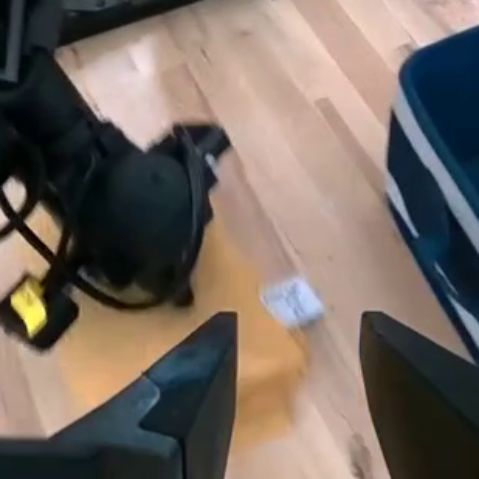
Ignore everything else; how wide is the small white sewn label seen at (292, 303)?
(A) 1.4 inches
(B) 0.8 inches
A
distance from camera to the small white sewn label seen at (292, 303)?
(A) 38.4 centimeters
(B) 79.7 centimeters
A
